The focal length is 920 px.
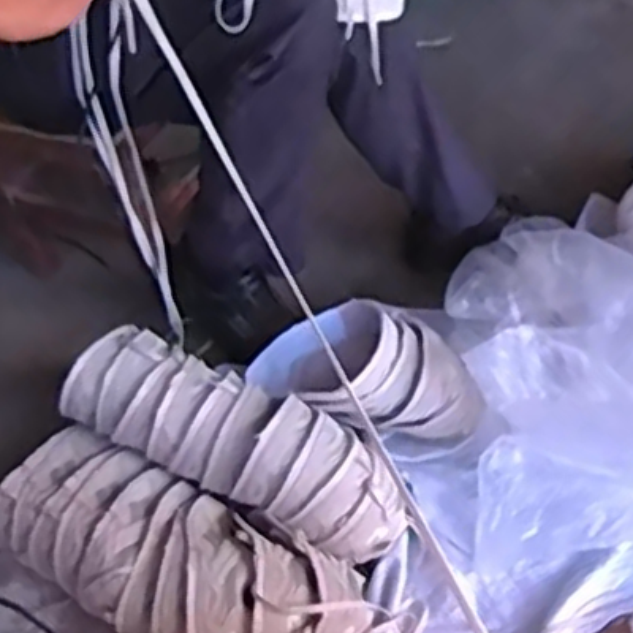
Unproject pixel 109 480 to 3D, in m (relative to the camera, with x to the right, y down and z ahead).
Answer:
(-0.241, 0.194, 1.071)

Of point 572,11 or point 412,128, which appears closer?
point 412,128

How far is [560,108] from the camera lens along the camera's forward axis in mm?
1590

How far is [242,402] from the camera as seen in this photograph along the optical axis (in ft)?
3.492

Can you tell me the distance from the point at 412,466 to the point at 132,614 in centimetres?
38.6

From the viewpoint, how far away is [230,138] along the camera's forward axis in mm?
1016

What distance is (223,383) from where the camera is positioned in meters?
1.075

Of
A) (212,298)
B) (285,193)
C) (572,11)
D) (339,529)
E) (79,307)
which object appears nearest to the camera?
(339,529)

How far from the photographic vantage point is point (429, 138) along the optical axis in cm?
116.2

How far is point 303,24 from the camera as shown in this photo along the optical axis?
96.4 cm

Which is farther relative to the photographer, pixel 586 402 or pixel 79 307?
pixel 79 307

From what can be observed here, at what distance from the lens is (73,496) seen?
3.390ft

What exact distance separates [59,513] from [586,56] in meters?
1.216

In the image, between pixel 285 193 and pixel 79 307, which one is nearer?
pixel 285 193

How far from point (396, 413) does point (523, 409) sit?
0.156m

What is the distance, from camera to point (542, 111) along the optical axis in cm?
158.1

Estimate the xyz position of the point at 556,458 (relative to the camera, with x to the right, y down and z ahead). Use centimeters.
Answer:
(27.1, 16.0, 101.0)

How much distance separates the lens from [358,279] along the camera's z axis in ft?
4.589

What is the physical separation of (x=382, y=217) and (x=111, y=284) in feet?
1.394

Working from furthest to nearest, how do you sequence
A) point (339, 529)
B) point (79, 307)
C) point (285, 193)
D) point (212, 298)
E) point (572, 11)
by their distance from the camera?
point (572, 11) > point (79, 307) > point (212, 298) > point (285, 193) > point (339, 529)

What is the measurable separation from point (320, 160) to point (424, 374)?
403 millimetres

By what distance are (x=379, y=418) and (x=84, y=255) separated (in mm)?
572

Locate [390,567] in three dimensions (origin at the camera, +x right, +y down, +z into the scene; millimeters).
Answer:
(84, 289, 1020)
